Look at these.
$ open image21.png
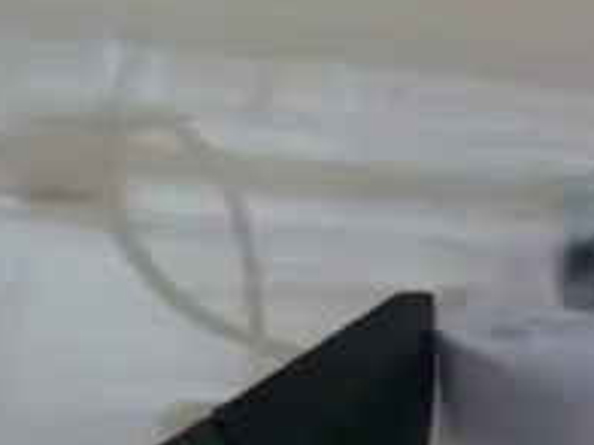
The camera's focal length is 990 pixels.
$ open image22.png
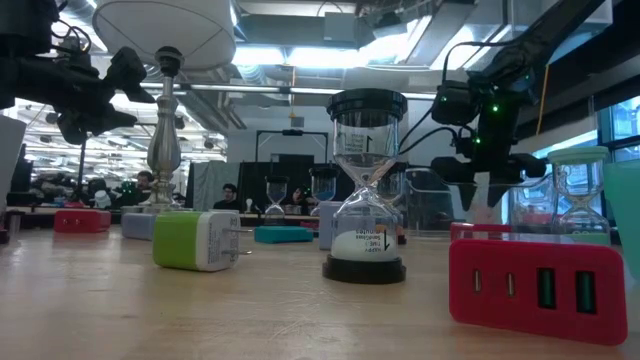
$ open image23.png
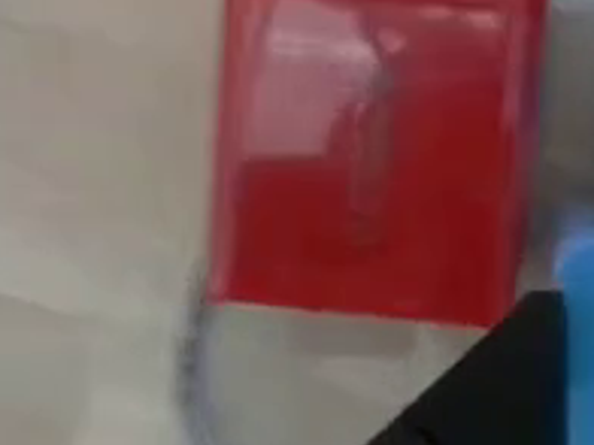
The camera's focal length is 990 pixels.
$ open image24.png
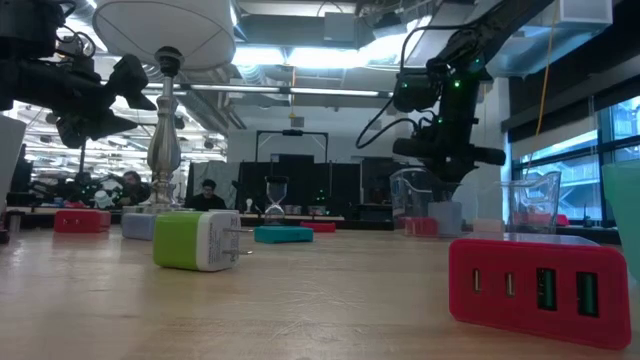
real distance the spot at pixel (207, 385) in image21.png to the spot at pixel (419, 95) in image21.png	57 mm.
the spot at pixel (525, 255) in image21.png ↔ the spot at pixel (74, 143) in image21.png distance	75 mm.
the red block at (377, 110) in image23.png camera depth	134 mm.
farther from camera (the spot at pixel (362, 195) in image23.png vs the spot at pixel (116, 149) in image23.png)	The spot at pixel (116, 149) in image23.png.
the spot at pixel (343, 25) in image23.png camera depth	134 mm.
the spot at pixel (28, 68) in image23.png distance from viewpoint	185 mm.
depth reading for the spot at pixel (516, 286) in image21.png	158 mm.
